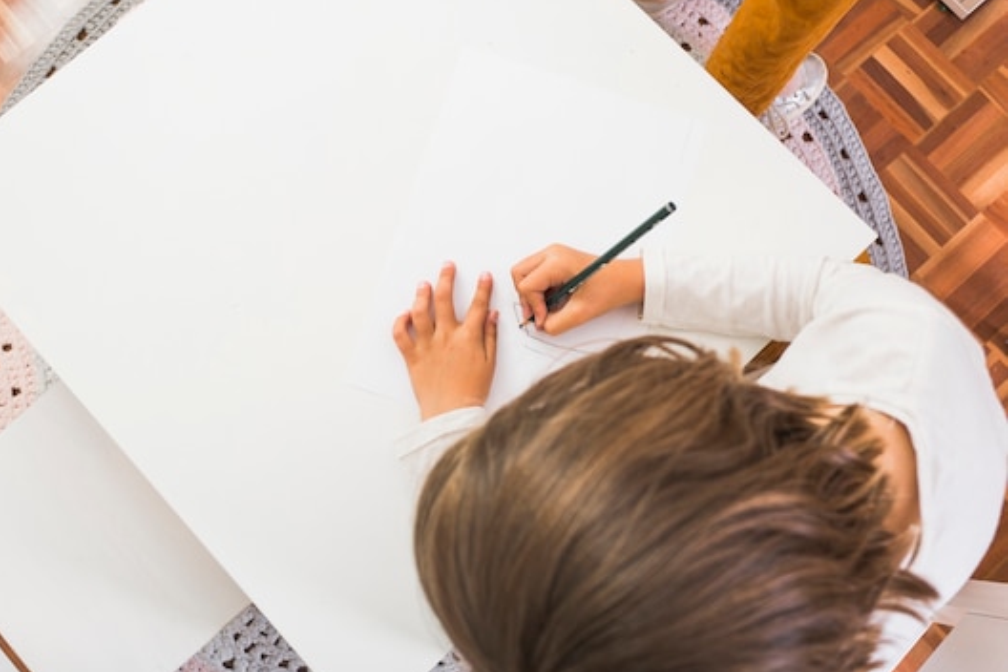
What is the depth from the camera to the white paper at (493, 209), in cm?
78.4
